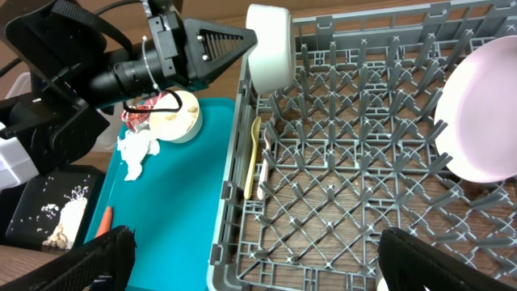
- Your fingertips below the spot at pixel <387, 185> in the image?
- yes
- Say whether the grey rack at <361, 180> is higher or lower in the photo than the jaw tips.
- higher
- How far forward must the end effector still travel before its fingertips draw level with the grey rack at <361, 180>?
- 312mm
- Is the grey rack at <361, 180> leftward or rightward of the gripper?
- right
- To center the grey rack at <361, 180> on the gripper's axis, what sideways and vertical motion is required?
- 179mm to the right, 172mm down
